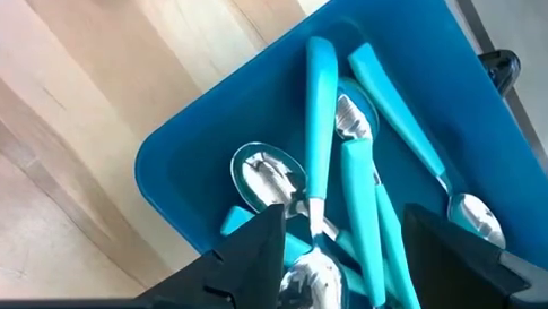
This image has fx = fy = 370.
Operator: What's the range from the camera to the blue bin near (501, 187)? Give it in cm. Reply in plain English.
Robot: About 27.9 cm.
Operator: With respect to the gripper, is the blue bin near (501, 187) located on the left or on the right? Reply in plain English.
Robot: Hmm, right.
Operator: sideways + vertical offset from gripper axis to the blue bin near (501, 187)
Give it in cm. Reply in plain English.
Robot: Go 12.8 cm to the right and 6.1 cm down.
